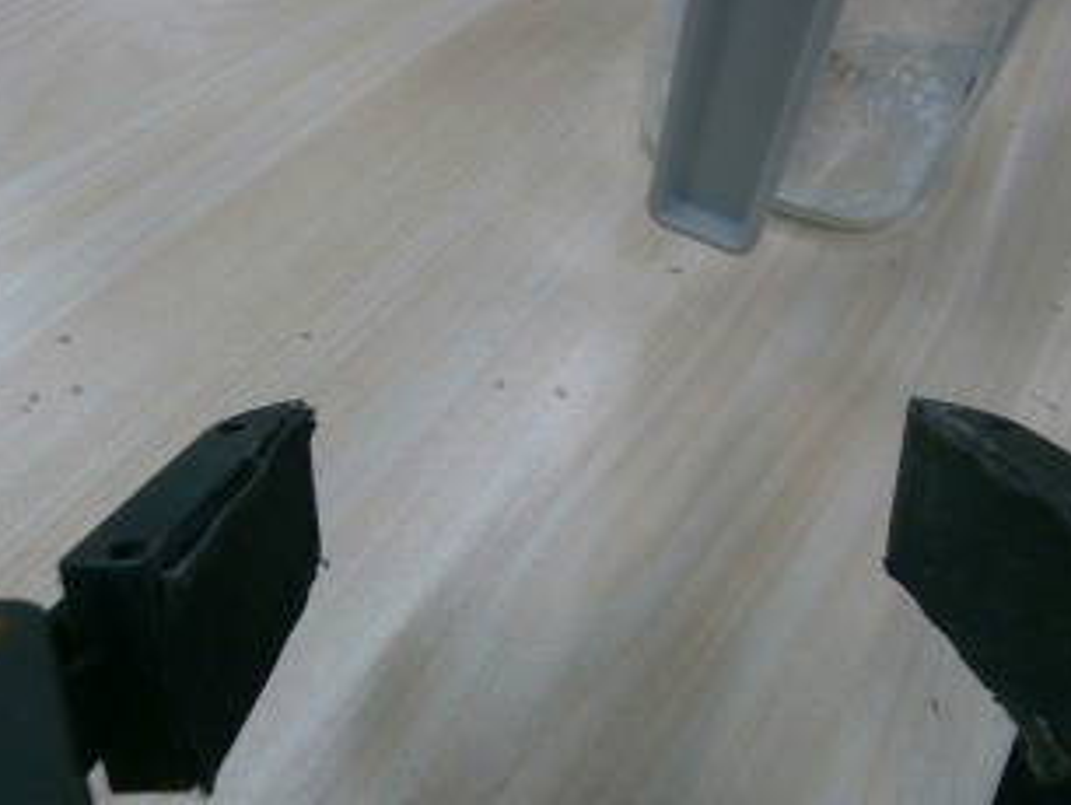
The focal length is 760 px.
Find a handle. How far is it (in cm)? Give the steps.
Location: (761, 8)
Opposite edges: (674, 70), (801, 112)
Size in the image = √((801 − 674)² + (112 − 70)²) = 134 px
True size ≈ 2.1 cm
Distance from the camera = focal length × true size ÷ size in the image = 760 × 2.1 ÷ 134 = 11.9 cm
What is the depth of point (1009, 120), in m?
0.20
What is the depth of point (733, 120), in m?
0.12
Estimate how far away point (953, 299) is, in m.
0.17
